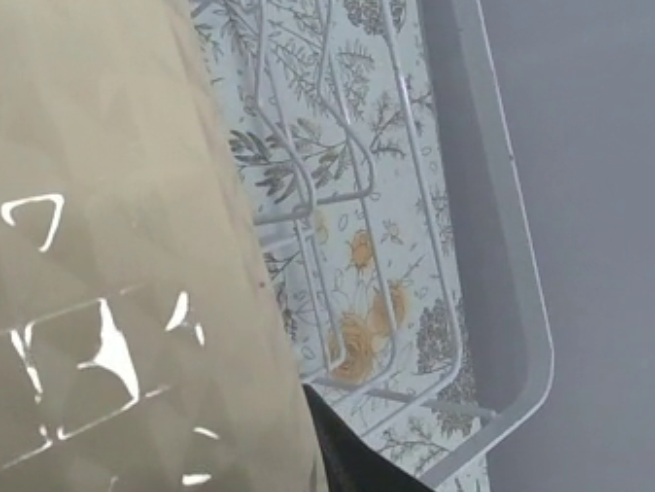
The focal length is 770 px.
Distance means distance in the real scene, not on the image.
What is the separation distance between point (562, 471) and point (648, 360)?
0.322ft

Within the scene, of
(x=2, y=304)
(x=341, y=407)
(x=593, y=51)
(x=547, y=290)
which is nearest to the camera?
(x=2, y=304)

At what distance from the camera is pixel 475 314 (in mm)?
500

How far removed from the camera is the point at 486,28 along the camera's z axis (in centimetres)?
48.4

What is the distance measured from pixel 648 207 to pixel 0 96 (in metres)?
0.429

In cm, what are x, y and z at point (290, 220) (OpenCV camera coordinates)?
(-1.8, -1.2, 37.1)

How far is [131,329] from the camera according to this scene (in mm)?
74

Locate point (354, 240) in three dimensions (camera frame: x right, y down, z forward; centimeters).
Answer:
(1.3, -0.3, 40.6)

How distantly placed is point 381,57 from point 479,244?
14.1 cm

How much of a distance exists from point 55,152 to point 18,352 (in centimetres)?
2.0

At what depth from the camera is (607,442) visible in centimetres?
48.6

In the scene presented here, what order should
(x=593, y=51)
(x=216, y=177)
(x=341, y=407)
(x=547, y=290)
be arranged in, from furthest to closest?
(x=547, y=290), (x=593, y=51), (x=341, y=407), (x=216, y=177)

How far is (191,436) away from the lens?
0.077m

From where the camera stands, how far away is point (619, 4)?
1.434ft

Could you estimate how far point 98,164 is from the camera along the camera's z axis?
0.244ft

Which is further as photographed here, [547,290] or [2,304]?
[547,290]

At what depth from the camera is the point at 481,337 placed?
50.3 cm

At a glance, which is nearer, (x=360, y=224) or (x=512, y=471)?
(x=360, y=224)

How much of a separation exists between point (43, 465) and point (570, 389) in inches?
18.48

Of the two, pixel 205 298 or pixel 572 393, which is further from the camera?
pixel 572 393

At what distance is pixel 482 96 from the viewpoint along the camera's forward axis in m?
0.493

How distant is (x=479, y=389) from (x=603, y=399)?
2.85 inches

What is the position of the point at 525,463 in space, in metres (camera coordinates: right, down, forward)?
(0.132, 0.147, 0.524)
